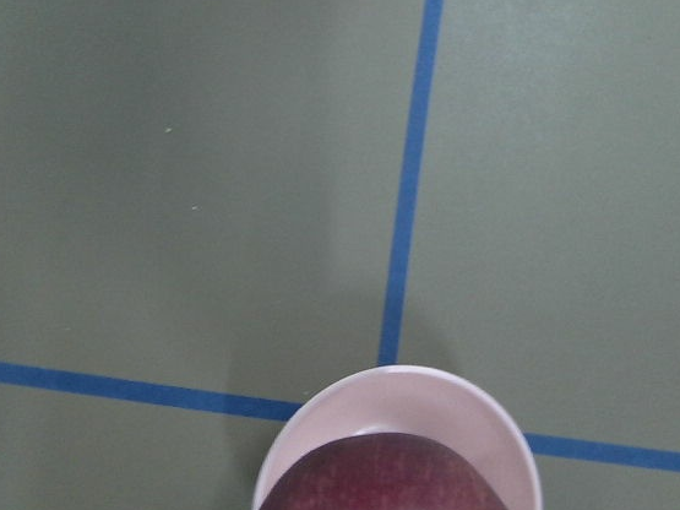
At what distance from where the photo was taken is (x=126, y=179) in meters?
0.30

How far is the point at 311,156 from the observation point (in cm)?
30.4

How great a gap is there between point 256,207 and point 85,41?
12.8 cm

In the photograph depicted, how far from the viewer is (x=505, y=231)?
1.003 feet

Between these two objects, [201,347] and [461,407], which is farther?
[201,347]

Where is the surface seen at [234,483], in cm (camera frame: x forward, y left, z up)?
(28.4, 5.3, -11.4)

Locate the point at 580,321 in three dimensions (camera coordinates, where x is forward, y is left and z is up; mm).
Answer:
(304, -128, -36)

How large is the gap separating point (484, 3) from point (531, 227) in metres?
0.13

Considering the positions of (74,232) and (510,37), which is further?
(510,37)

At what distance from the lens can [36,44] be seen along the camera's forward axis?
0.987 feet

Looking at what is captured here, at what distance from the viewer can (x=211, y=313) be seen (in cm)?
29.3

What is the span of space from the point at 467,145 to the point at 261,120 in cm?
11.2

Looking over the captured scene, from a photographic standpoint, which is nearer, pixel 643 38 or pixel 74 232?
pixel 74 232

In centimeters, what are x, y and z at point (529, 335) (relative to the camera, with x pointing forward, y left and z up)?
(30.1, -10.0, -4.3)

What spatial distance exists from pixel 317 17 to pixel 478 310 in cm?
18.0

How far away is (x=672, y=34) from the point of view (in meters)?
0.32

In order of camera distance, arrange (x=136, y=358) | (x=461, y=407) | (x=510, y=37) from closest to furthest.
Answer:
(x=461, y=407), (x=136, y=358), (x=510, y=37)

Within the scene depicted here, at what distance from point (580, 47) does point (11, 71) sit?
30.7 cm

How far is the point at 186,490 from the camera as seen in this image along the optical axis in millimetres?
283

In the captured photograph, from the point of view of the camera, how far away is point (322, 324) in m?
0.30

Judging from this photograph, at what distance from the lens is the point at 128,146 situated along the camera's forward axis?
0.30 meters

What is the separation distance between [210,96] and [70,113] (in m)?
0.07

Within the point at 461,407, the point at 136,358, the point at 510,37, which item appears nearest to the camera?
the point at 461,407
